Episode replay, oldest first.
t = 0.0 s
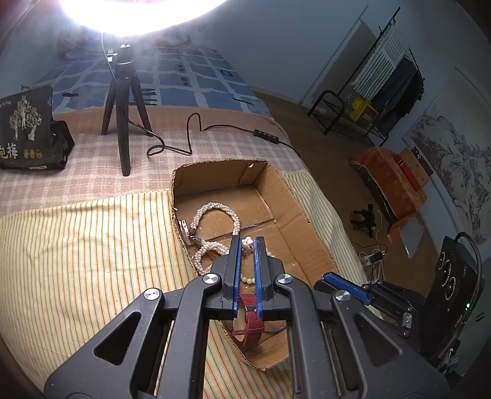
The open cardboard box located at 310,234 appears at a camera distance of 266 mm.
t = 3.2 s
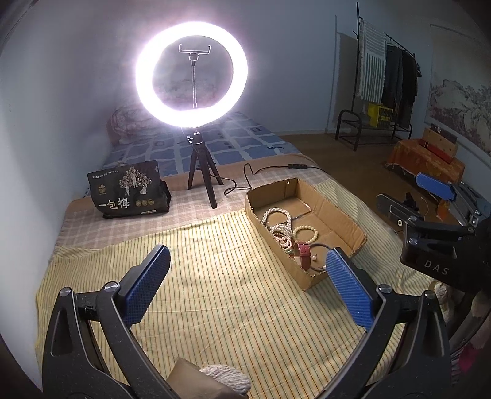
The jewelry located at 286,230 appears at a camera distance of 413 mm.
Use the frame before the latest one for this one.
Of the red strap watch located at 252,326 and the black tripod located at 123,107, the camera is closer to the red strap watch.
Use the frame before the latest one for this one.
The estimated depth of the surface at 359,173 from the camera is 1465 mm.
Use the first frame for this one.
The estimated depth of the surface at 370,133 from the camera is 2567 mm.
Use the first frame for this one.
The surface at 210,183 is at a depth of 291 mm.
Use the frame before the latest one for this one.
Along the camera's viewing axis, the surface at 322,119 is 1890 mm out.
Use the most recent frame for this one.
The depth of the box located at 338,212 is 401 mm.
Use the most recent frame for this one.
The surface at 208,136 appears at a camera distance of 1033 mm.
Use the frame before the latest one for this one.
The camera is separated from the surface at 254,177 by 334 mm.
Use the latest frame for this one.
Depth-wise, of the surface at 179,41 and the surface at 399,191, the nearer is the surface at 179,41.
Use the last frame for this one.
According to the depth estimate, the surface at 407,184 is 1220 mm from the camera.
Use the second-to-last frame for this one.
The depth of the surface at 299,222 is 281 mm.
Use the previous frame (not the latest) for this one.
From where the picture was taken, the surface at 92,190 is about 218 mm away.
